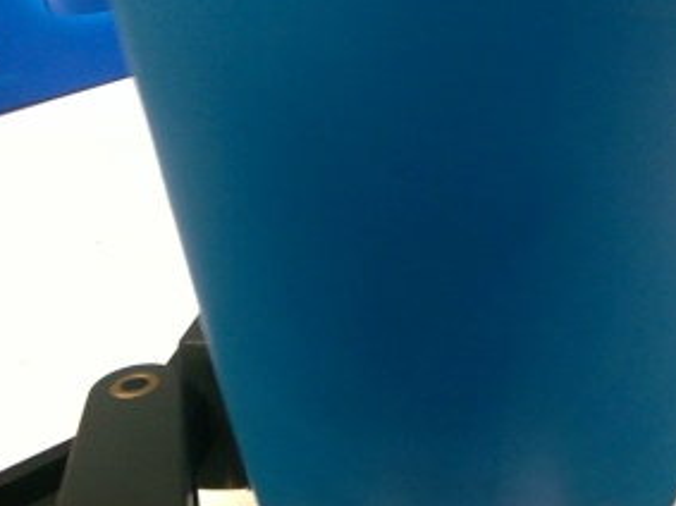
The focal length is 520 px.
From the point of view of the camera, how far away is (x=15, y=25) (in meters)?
0.321

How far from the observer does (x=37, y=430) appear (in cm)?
14.5

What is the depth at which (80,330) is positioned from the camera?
0.175 meters

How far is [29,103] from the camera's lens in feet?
1.131

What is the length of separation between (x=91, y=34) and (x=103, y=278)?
0.756 feet

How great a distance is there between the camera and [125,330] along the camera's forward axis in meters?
0.174

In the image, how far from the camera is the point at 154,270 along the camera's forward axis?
0.198 meters

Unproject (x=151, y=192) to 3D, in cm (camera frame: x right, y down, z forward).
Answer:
(-8.6, -2.8, 24.7)

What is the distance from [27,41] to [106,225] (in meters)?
0.180

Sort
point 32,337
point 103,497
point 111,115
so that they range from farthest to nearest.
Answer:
1. point 111,115
2. point 32,337
3. point 103,497

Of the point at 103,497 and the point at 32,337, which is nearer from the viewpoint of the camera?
the point at 103,497

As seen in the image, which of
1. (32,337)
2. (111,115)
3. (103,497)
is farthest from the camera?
(111,115)

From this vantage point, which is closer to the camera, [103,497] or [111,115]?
[103,497]

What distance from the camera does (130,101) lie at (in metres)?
0.345

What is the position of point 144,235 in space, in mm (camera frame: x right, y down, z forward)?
(-79, -7, 218)

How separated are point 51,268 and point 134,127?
0.430 ft

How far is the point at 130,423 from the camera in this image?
70 mm

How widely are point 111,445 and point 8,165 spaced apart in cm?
26.5

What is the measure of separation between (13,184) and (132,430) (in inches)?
9.48

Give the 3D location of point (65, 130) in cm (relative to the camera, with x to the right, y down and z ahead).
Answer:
(-15.8, -7.2, 31.3)

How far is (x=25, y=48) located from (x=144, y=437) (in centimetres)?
34.4

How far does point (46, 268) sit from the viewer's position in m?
0.204
